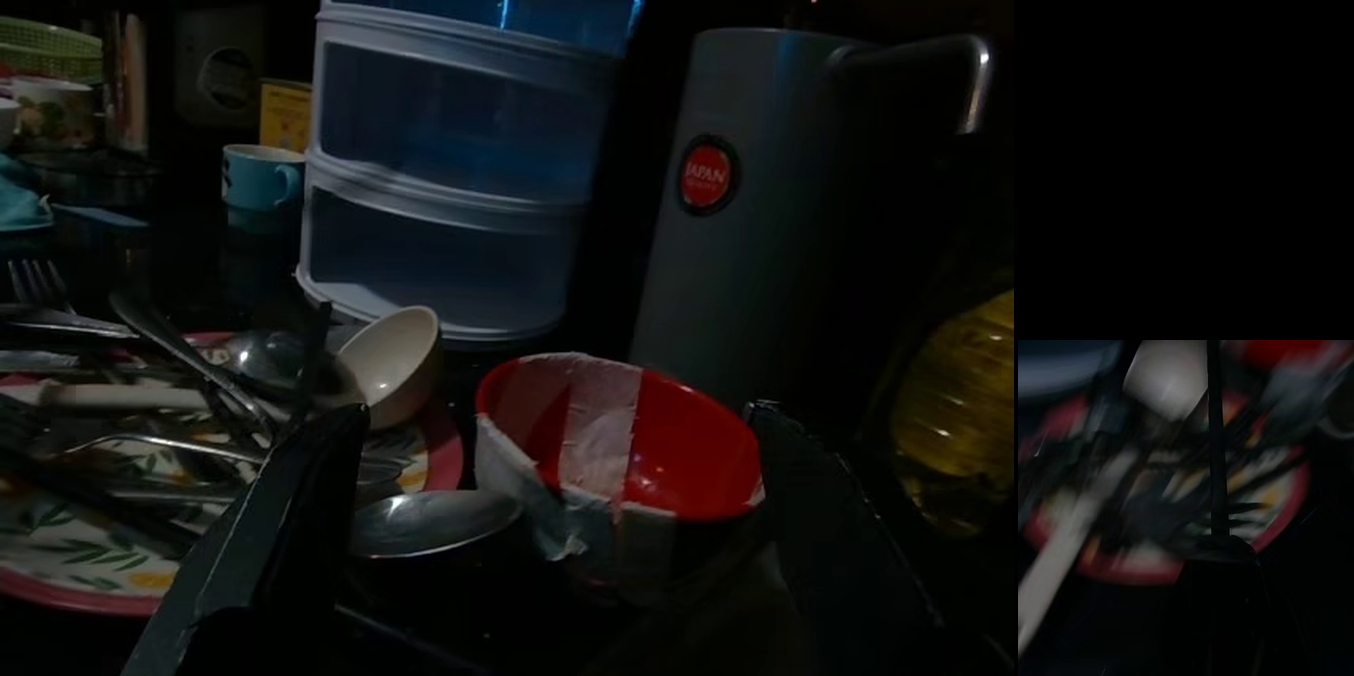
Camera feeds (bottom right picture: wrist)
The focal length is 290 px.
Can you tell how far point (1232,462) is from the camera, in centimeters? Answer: It's roughly 22.0 centimeters from the lens.
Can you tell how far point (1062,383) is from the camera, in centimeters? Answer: It's roughly 32.2 centimeters from the lens.
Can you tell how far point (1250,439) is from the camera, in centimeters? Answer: It's roughly 23.7 centimeters from the lens.
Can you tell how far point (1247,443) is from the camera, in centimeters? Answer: It's roughly 23.4 centimeters from the lens.
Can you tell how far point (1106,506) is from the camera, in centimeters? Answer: It's roughly 16.9 centimeters from the lens.
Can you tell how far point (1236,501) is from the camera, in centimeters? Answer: It's roughly 19.9 centimeters from the lens.
